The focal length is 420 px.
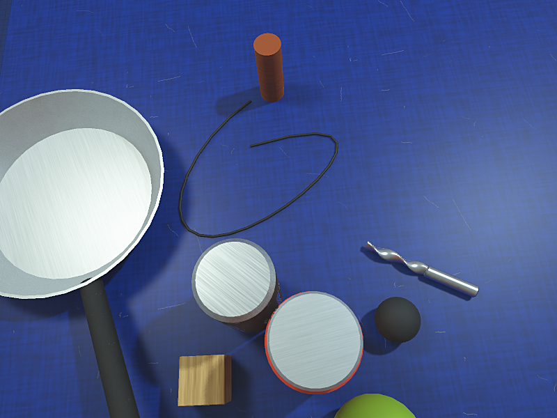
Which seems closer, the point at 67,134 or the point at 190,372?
the point at 190,372

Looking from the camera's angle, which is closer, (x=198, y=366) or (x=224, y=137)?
(x=198, y=366)

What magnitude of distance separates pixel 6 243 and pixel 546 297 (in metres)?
0.578

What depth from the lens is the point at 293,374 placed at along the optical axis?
0.942 feet

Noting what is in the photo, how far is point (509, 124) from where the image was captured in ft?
1.618

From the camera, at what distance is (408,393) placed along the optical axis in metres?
0.400

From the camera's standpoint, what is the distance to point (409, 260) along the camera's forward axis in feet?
1.439

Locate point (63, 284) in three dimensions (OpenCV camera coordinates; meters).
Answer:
(-0.219, 0.077, 0.429)

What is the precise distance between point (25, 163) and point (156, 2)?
0.280 m

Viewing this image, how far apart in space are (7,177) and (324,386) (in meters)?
0.441

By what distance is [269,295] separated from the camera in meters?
0.320

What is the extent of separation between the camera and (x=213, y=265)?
12.92 inches

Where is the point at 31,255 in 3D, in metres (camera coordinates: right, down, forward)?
(-0.272, 0.051, 0.464)

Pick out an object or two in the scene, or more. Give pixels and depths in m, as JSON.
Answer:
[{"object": "can", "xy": [237, 285], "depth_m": 0.322}, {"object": "pan", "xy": [76, 208], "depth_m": 0.480}, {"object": "cylinder", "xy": [269, 66], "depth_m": 0.458}]

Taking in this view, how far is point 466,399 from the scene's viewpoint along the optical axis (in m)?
0.396

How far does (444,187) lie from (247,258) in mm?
261

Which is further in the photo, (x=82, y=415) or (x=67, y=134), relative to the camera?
(x=67, y=134)

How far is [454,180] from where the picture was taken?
0.473 meters
